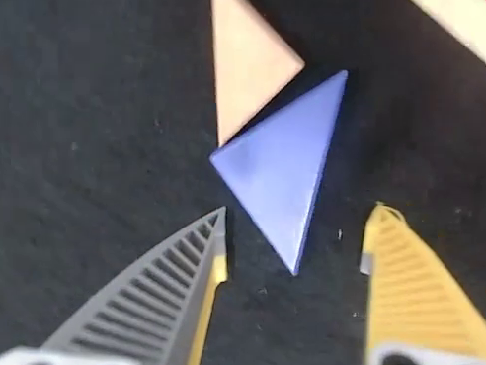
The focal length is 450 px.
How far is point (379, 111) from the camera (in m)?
0.129
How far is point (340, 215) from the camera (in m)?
0.142
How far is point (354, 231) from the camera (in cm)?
14.3
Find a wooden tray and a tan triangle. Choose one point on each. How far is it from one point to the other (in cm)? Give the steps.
Wooden tray: at (461, 15), depth ~ 11.5 cm
Tan triangle: at (242, 70), depth ~ 12.9 cm
Offset across the image ~ 5.8 cm
Depth offset = 12.9 - 11.5 = 1.4 cm
Distance = sqrt(offset across the image**2 + depth offset**2) = sqrt(5.8**2 + 1.4**2) = 6.0 cm
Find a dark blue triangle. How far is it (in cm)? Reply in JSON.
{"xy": [283, 162], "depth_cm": 13.9}
